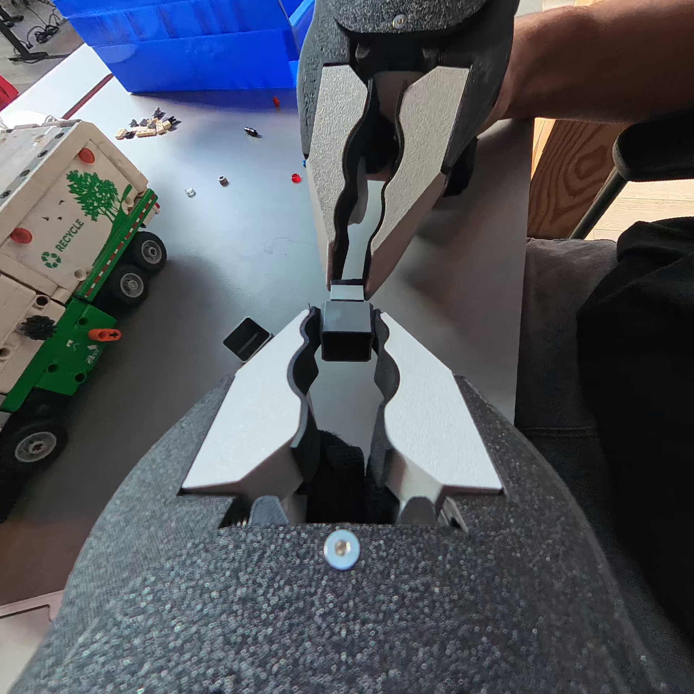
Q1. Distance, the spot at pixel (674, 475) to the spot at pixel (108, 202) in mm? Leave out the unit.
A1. 425

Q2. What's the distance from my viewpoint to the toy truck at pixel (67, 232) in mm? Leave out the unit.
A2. 172

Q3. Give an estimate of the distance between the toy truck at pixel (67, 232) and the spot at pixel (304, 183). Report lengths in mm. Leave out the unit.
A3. 171

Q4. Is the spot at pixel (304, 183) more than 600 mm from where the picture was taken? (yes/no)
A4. no

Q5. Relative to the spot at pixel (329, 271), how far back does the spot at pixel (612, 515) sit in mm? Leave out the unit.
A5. 95

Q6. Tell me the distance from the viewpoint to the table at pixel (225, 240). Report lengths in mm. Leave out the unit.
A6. 242

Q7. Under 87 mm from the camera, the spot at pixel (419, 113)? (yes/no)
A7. no

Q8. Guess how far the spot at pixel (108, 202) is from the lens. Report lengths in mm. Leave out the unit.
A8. 192

